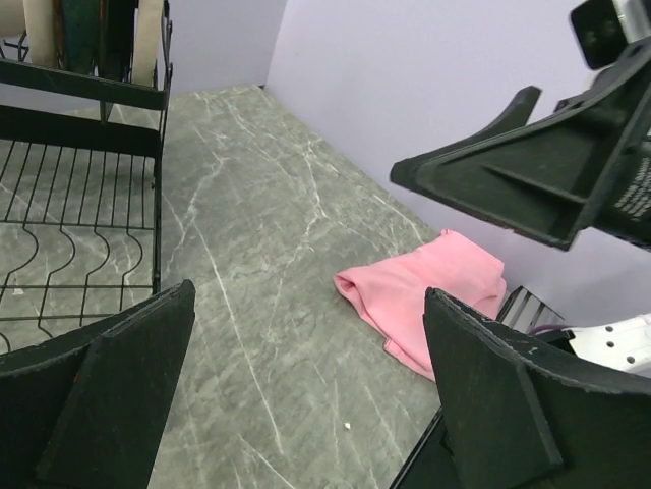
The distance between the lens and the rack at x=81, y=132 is 21 inches.
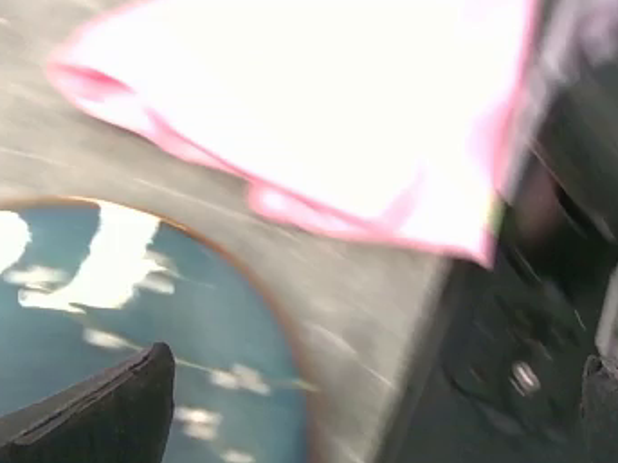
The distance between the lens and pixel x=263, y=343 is 13 inches.
